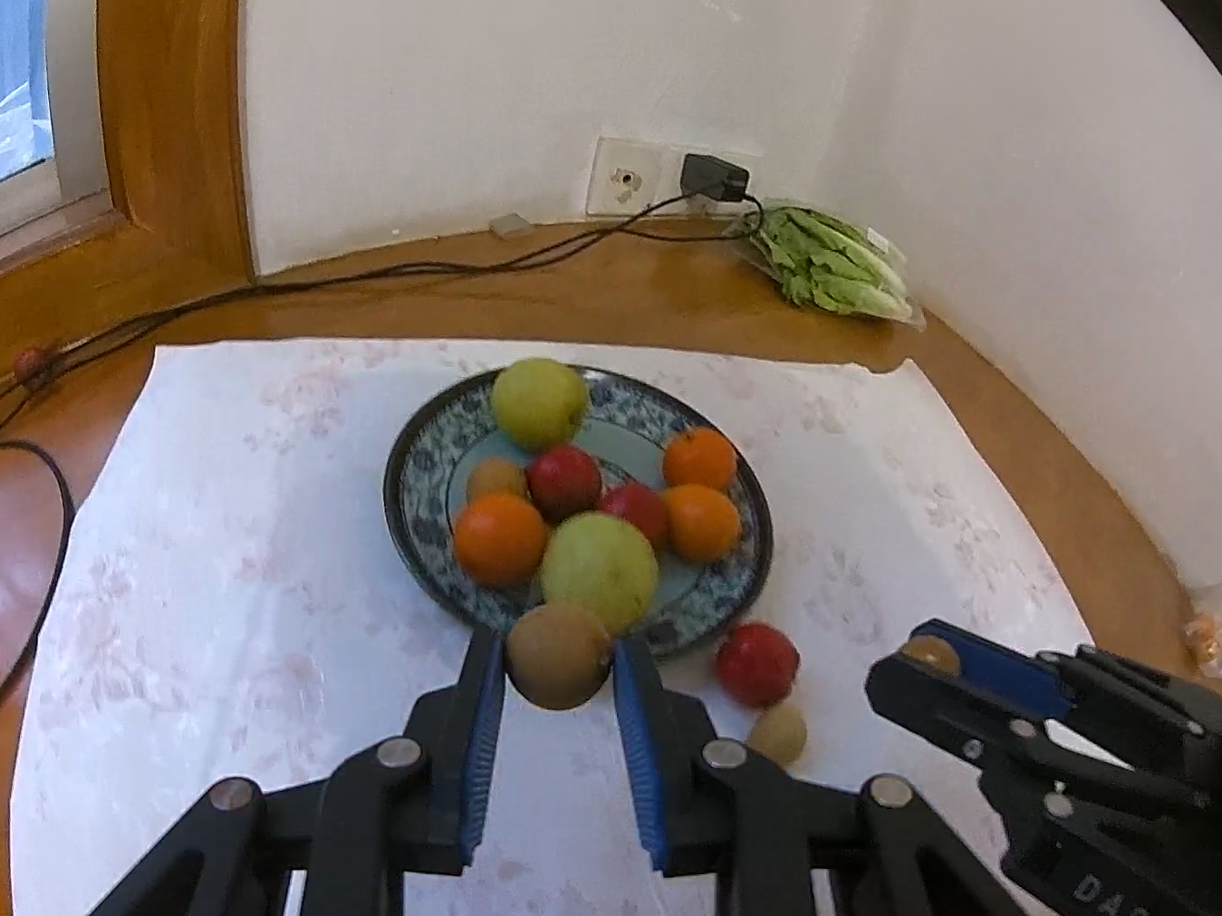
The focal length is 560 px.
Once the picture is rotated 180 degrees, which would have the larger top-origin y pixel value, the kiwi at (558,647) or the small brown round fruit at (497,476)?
the small brown round fruit

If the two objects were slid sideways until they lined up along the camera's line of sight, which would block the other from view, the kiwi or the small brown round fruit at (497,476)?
the kiwi

